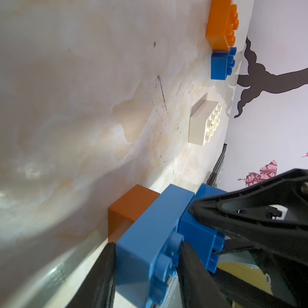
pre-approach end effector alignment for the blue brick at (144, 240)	0.000m left and 0.018m up
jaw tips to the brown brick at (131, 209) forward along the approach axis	0.014m
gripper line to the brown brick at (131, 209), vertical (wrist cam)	0.016m up
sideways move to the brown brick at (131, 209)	0.008m left
